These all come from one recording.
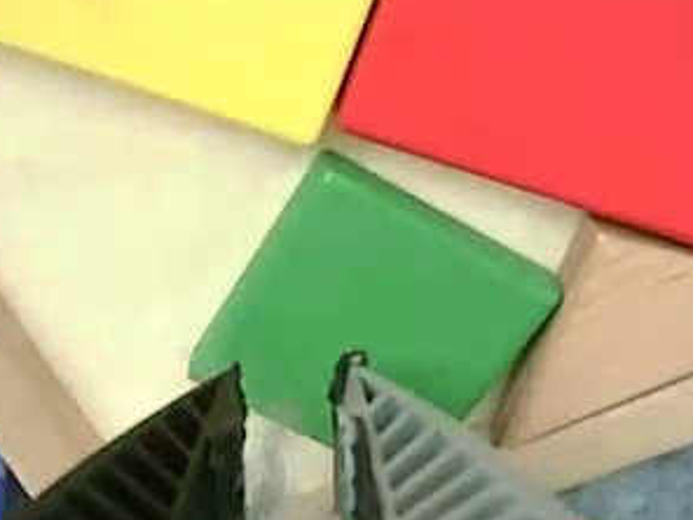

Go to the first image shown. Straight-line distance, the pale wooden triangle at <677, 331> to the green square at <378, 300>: 4 centimeters.
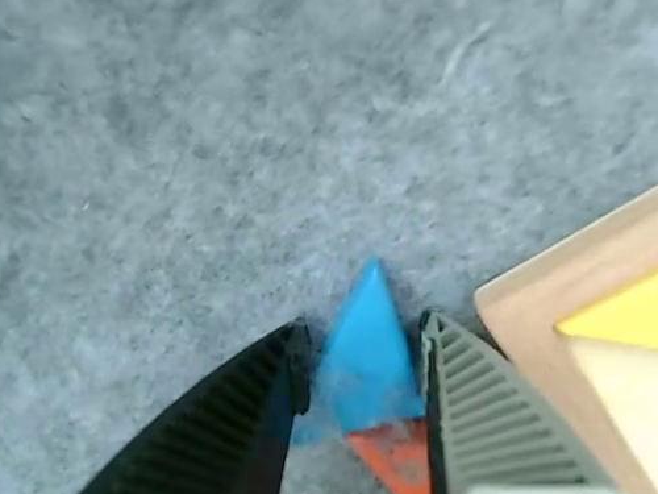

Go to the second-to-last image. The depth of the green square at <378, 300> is 13 centimeters.
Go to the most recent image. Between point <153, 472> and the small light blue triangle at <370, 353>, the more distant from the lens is the small light blue triangle at <370, 353>.
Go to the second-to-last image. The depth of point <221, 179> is 14 centimeters.
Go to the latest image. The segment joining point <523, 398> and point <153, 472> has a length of 6 centimeters.
